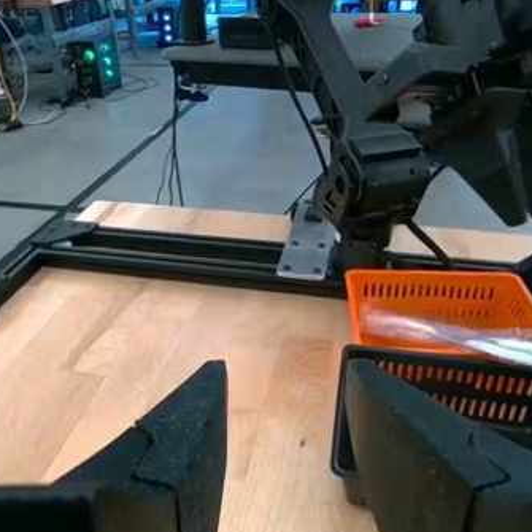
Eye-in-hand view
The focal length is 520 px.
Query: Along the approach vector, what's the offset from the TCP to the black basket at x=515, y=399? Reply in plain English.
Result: Roughly 21.6 centimeters ahead of the tips.
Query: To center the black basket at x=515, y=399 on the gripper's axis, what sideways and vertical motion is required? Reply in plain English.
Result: About 18.6 centimeters to the right and 14.1 centimeters down.
